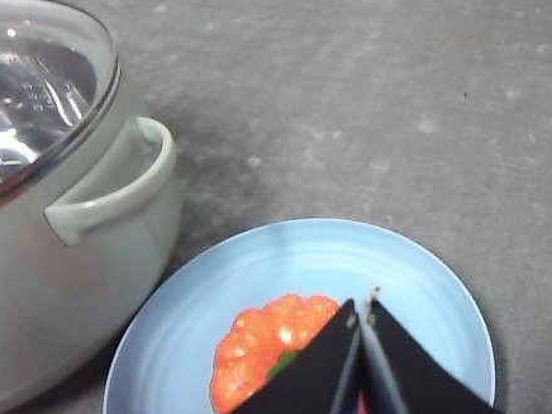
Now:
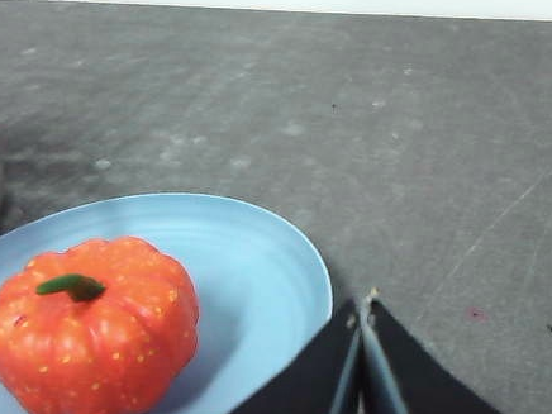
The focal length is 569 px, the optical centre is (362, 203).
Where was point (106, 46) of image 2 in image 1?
[232, 4]
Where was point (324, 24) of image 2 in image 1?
out of view
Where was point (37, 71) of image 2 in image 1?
[173, 37]
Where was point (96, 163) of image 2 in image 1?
[248, 161]
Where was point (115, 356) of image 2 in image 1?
out of view
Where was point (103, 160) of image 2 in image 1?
[253, 156]
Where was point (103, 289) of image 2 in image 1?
hidden
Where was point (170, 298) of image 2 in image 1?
hidden
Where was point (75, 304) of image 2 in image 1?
hidden
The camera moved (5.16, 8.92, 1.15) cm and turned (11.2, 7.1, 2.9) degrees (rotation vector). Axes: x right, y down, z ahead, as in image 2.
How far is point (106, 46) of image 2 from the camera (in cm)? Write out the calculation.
Same point in image 1: (232, 4)
Lens distortion: small
With the camera's turn undone = (232, 4) rotated by (-11.2, -7.1, -2.9) degrees = (156, 126)
Disparity in y = 126 - 46 = 80 px
Pixels from centre = 126 - 203 = -77 px
Depth = (focal length * move down - pixels from centre * move ahead) / disparity = (569 * 8.92 - (-77) * 1.15) / 80 = (5075.48 - (-88.55)) / 80 = 5164.03 / 80 = 64.6 cm
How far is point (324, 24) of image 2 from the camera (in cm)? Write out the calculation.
Same point in image 1: out of view, so can't triangulate
Depth by eye ≈ 71.1 cm
